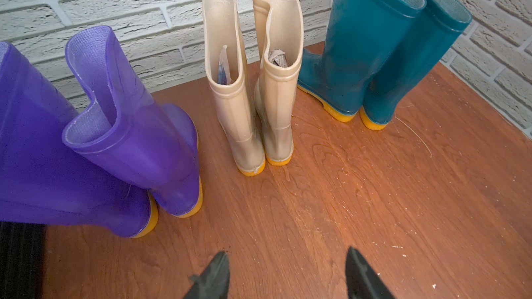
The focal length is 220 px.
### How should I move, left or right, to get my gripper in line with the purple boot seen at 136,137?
left

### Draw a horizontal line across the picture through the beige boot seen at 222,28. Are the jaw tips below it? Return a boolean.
True

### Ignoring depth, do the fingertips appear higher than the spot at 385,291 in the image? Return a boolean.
True

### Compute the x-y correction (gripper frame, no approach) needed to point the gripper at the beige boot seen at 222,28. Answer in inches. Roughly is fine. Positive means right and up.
[-4, 3]

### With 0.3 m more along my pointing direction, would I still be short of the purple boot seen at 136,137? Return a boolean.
False

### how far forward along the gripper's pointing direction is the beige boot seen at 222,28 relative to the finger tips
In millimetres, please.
272

